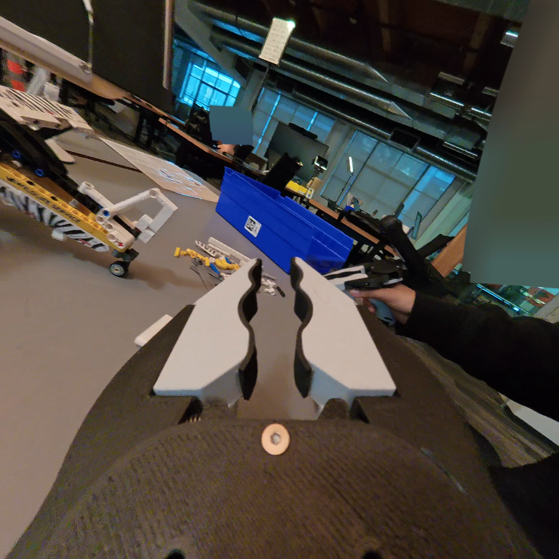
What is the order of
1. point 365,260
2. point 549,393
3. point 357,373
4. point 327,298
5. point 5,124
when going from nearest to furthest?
1. point 357,373
2. point 327,298
3. point 5,124
4. point 549,393
5. point 365,260

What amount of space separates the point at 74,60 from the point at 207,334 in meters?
0.445

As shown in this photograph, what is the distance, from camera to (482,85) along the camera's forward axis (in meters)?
3.204

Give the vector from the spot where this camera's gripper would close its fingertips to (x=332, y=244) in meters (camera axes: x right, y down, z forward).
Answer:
(0.135, -0.074, 0.442)

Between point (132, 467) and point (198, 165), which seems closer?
point (132, 467)

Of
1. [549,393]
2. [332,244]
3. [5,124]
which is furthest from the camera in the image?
[332,244]

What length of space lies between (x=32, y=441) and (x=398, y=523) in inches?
6.10

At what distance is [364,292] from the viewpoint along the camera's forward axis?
40.9 centimetres

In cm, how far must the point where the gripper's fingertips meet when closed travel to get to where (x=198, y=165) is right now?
282.3

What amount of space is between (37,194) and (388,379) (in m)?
0.258

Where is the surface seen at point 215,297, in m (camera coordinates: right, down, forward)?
(-0.027, 0.007, 0.098)

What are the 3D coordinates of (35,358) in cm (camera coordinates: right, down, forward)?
(-14.2, 4.6, 13.6)

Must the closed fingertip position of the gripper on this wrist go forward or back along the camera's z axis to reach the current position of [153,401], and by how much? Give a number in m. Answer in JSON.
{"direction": "back", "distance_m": 0.092}

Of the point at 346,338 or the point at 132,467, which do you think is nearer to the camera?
the point at 132,467

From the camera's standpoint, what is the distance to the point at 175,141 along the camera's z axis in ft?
14.954

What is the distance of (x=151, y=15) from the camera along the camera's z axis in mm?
376

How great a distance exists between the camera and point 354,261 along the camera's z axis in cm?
226.2

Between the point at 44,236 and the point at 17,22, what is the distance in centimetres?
26.3

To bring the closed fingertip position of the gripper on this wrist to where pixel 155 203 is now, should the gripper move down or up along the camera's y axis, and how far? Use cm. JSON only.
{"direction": "up", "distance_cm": 12.3}

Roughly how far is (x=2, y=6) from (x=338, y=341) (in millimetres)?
483

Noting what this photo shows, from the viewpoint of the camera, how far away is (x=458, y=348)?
0.376 m

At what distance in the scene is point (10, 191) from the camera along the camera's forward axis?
17.5 centimetres

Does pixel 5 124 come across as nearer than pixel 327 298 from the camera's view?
No

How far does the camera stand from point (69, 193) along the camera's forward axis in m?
0.189

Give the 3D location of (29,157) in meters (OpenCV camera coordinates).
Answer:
(-0.181, -0.088, 0.170)

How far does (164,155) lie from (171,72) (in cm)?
491.0

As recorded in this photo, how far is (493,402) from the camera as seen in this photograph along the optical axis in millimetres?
2322
